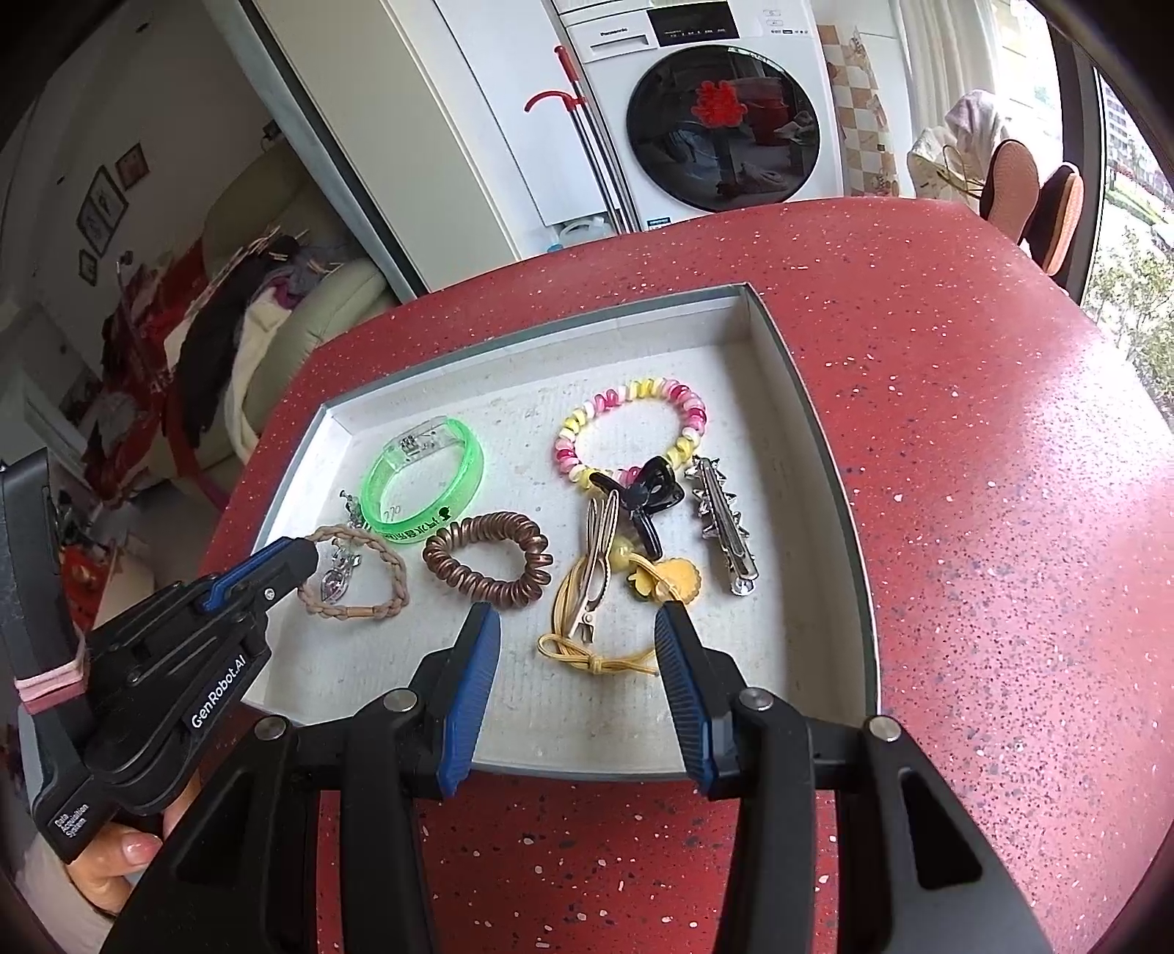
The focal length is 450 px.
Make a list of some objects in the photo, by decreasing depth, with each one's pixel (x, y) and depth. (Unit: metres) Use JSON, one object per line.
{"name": "green plastic wristband", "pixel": [435, 434], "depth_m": 0.247}
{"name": "beige braided bracelet", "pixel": [400, 598], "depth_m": 0.198}
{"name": "colorful beaded bracelet", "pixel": [691, 409], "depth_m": 0.197}
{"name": "brown spiral hair tie", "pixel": [519, 528], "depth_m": 0.175}
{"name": "black hair claw clip", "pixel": [656, 489], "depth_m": 0.170}
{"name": "silver hair clip", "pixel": [602, 519], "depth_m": 0.170}
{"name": "silver hair clip", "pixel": [723, 523], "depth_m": 0.161}
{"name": "yellow hair tie", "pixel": [675, 578], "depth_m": 0.156}
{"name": "white shallow box", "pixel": [805, 634], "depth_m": 0.136}

